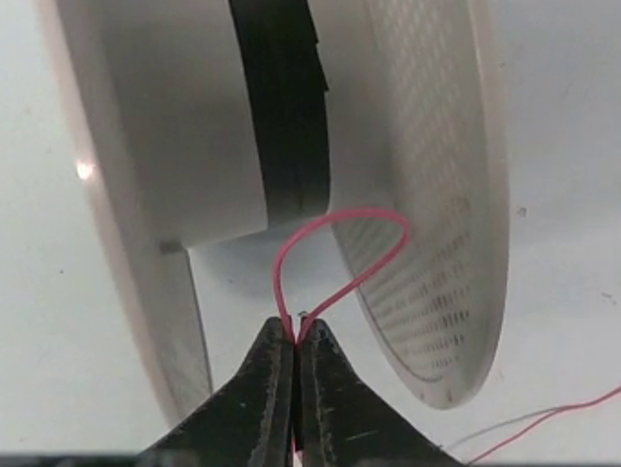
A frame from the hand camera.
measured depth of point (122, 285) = 11.0 cm
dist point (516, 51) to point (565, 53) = 2.3 cm
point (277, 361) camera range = 11.4 cm
